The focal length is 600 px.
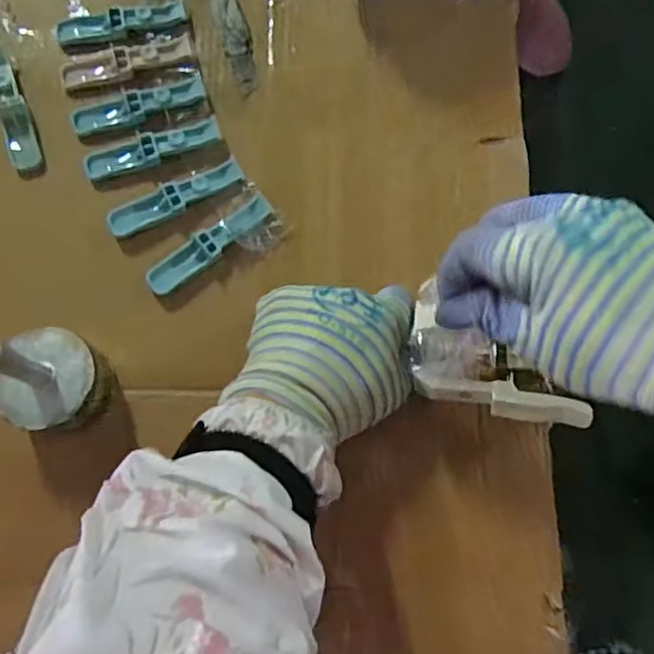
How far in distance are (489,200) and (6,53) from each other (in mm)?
382

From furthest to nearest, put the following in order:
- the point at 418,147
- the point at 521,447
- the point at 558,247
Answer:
the point at 418,147, the point at 521,447, the point at 558,247

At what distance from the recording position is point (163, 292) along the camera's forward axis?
16.50 inches

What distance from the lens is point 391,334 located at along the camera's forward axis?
0.355 metres

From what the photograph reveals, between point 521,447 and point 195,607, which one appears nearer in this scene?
point 195,607

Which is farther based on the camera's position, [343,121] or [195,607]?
[343,121]

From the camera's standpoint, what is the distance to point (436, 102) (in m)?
0.459

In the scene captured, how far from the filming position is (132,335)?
1.365 ft

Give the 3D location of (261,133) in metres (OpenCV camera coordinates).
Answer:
(-0.049, -0.145, 0.449)

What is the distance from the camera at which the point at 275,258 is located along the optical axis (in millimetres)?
434

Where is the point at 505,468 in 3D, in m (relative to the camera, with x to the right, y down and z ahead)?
(0.116, 0.092, 0.397)

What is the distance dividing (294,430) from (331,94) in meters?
0.280

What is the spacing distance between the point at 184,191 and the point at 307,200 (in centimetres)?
8.9

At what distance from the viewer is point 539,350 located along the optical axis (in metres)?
0.280

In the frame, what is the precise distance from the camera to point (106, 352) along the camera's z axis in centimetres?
41.0

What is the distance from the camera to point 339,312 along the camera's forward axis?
35.5 centimetres

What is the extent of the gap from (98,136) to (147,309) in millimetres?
139

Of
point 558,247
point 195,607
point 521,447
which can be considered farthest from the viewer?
point 521,447

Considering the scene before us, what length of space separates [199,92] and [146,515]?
0.327 meters

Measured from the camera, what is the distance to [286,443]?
0.988ft

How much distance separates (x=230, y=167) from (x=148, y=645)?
32.9cm

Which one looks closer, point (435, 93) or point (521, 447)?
point (521, 447)

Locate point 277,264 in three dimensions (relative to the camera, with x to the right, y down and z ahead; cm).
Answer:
(-3.5, -4.5, 43.3)
